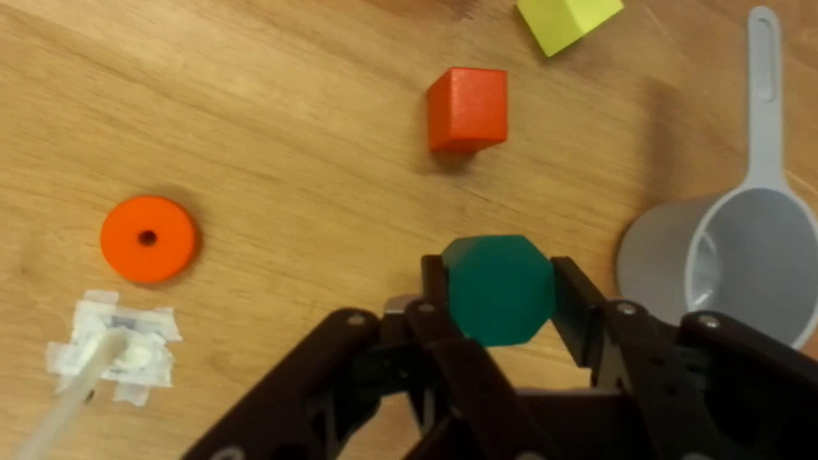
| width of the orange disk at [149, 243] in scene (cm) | 3.6 |
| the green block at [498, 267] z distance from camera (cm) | 15.6 |
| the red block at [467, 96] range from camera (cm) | 20.7 |
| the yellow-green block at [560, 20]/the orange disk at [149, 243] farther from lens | yellow-green block |
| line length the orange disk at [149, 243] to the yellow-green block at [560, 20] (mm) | 219 |
